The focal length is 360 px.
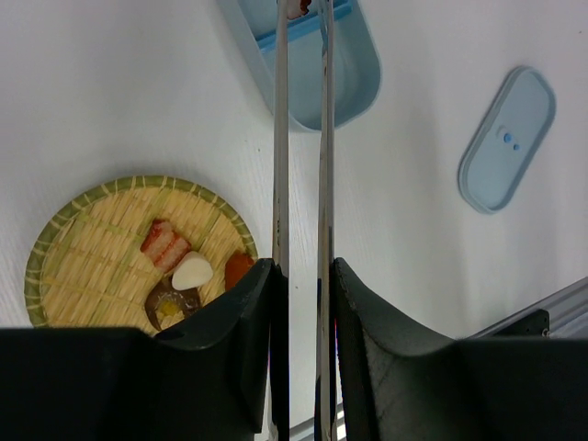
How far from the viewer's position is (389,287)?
0.42 meters

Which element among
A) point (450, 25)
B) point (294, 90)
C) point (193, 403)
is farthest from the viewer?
point (450, 25)

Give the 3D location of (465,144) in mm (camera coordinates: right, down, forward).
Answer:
(201, -92, 430)

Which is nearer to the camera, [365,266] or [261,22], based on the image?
[261,22]

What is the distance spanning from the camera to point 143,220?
0.29 m

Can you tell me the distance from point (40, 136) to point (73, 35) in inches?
3.06

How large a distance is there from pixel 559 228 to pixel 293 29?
0.49 metres

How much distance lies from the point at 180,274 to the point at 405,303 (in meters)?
0.28

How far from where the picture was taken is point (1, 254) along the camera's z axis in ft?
0.87

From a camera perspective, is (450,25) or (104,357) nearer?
(104,357)

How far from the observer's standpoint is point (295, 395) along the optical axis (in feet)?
1.30

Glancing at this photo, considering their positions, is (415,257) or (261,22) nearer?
(261,22)

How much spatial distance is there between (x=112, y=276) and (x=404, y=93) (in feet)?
1.10

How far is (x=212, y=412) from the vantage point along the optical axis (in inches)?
2.39

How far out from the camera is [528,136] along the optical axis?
0.47 m

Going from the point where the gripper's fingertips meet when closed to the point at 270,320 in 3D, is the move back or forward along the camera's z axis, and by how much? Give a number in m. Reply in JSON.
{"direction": "back", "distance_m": 0.030}

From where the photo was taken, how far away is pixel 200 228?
31.0 cm

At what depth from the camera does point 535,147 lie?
0.47 metres

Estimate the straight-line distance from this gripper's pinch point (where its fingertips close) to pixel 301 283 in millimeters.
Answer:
230

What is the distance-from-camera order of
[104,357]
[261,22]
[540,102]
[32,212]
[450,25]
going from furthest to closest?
[540,102] > [450,25] > [261,22] > [32,212] > [104,357]

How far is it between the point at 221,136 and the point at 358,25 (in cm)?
15.4

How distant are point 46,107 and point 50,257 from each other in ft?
0.36

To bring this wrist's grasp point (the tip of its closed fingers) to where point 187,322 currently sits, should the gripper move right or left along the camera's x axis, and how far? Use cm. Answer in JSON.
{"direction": "left", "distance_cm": 2.7}

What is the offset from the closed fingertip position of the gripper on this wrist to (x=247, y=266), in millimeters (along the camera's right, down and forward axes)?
(-46, 21, 168)

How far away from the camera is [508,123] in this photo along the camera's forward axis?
0.45 meters

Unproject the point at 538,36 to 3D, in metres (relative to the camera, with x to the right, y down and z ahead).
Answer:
(0.302, -0.233, 0.447)

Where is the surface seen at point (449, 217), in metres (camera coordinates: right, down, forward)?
(0.186, -0.005, 0.442)
